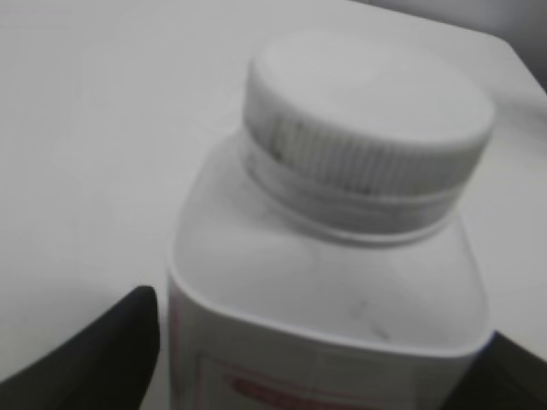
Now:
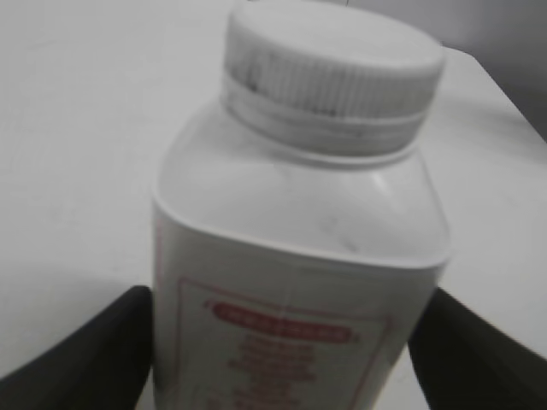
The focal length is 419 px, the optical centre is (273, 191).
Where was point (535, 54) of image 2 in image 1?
out of view
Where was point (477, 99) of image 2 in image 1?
[508, 90]
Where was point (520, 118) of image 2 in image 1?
out of view
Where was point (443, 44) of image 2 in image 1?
[473, 28]
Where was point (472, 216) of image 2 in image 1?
[499, 222]
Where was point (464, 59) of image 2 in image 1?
[495, 45]
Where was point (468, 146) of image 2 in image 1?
[498, 143]
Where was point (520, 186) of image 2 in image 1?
out of view
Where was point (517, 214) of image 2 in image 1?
out of view
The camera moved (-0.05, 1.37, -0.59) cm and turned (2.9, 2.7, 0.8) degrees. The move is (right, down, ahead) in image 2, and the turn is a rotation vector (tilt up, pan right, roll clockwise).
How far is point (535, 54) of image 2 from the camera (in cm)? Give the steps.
Same point in image 1: out of view, so can't triangulate
Depth ≈ 56.7 cm
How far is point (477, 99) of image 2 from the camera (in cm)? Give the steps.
Same point in image 1: (508, 90)
Lens distortion: small
Corrected for the turn = (508, 90) rotated by (-2.9, -2.7, -0.8) degrees = (479, 111)
Disparity in y = 111 - 99 = 12 px
Pixels from centre = 111 - 191 = -80 px
Depth = (focal length · move down - pixels from centre · move ahead) / disparity = (419 · 1.37 - (-80) · (-0.59)) / 12 = (574.03 - 47.2) / 12 = 526.83 / 12 = 43.9 cm
